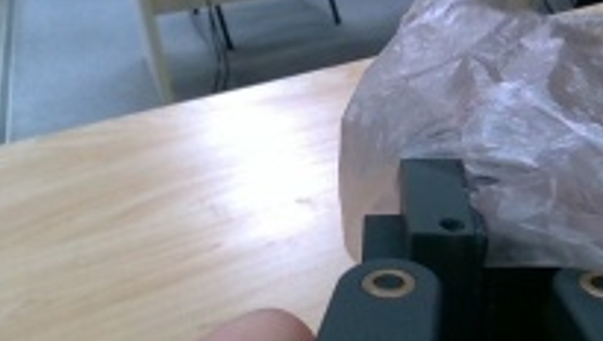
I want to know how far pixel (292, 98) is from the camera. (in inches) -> 20.6 in
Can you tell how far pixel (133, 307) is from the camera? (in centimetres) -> 34.9 cm
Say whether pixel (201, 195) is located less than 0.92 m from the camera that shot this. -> yes
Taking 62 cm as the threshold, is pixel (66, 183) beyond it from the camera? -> no
